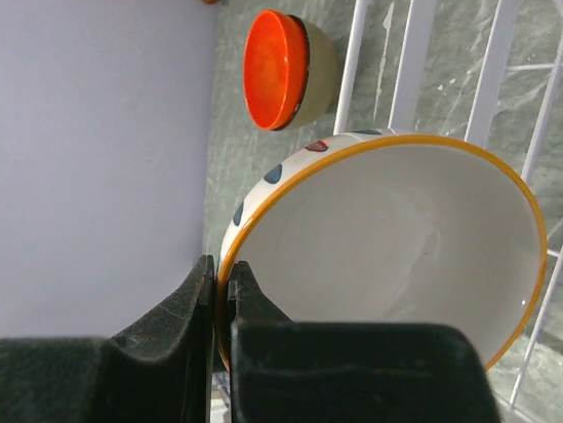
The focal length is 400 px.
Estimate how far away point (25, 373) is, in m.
0.03
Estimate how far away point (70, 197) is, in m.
0.79
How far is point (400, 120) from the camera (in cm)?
19.4
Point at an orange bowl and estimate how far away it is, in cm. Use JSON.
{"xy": [266, 85], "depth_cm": 43.5}
